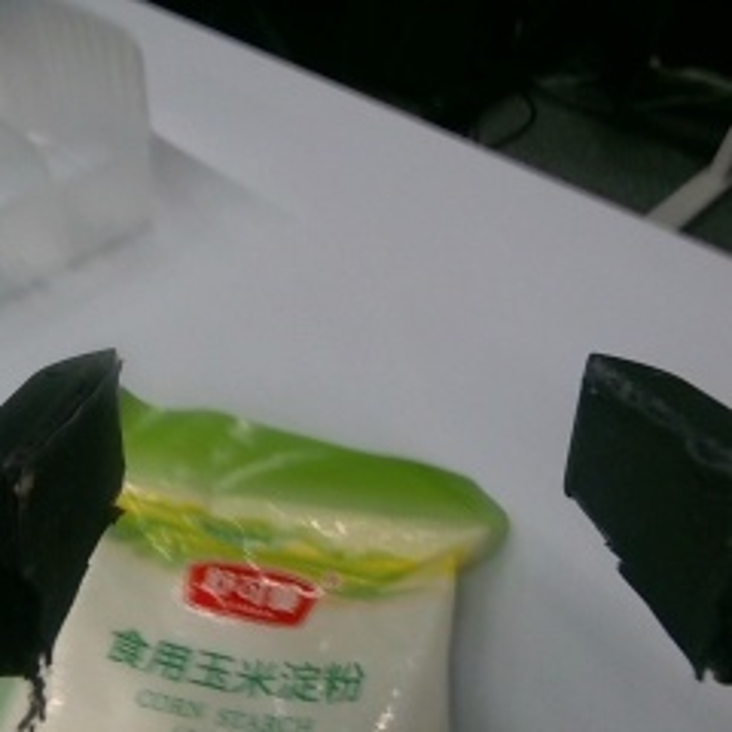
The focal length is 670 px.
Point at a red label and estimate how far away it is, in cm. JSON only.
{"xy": [239, 590], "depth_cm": 20.9}
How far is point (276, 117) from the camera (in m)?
0.441
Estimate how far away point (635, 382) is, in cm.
8.5
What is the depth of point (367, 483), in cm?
23.5
